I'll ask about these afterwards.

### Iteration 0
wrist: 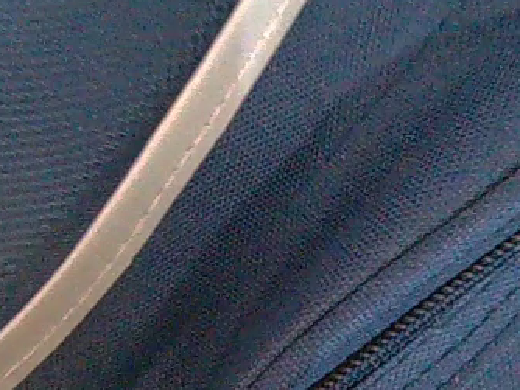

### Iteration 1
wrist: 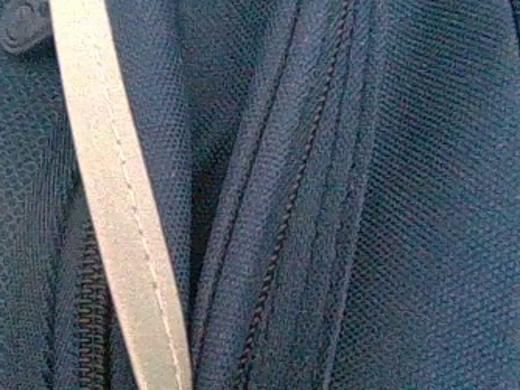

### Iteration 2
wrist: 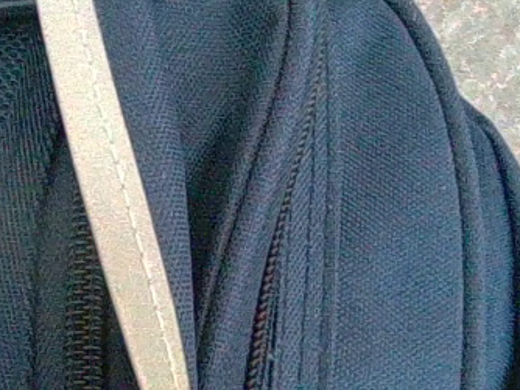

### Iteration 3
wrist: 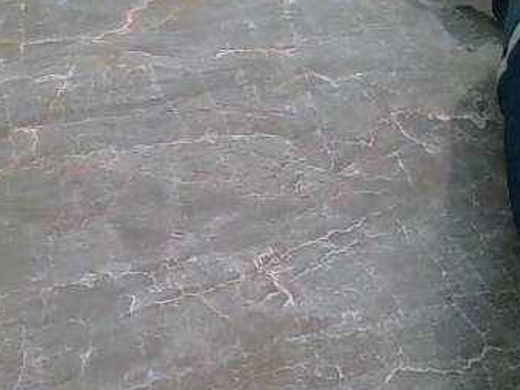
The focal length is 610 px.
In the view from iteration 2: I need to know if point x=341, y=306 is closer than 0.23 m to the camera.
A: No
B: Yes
B
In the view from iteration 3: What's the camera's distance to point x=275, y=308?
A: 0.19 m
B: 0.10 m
A
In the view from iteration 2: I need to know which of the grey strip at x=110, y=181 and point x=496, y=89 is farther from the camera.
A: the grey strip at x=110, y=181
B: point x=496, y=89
B
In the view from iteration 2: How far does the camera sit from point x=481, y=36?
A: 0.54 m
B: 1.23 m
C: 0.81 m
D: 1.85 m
A
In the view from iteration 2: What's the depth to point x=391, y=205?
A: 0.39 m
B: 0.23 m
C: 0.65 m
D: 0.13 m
D
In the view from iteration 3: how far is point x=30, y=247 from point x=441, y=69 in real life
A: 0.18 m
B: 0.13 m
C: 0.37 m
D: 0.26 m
A
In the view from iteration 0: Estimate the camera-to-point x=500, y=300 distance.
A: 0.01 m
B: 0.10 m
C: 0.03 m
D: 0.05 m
B
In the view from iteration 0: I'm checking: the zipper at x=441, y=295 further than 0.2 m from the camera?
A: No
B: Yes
A
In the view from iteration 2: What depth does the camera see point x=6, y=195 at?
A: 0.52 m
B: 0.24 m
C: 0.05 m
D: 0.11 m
D
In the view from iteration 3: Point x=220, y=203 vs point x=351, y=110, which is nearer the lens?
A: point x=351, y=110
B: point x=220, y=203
B
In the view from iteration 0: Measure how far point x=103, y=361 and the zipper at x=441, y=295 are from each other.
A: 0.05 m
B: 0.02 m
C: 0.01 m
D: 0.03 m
A
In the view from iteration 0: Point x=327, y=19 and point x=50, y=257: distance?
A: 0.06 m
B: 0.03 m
A
